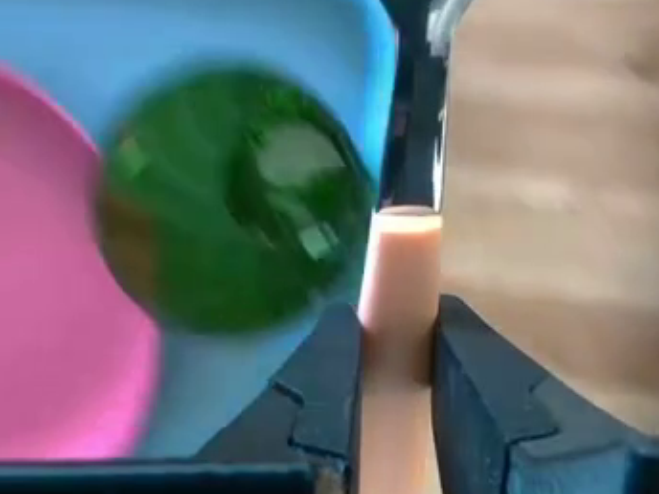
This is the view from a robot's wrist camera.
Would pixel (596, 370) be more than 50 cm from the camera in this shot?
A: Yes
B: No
B
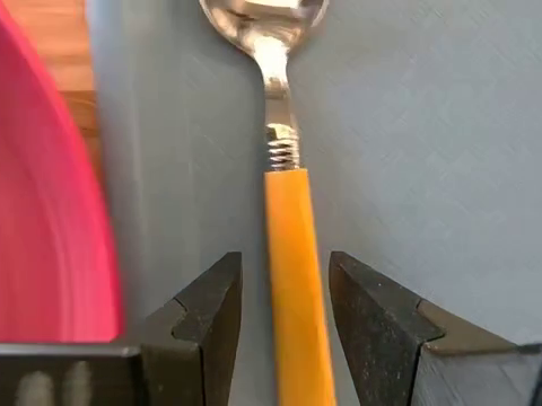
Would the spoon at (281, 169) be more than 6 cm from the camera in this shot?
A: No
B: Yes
B
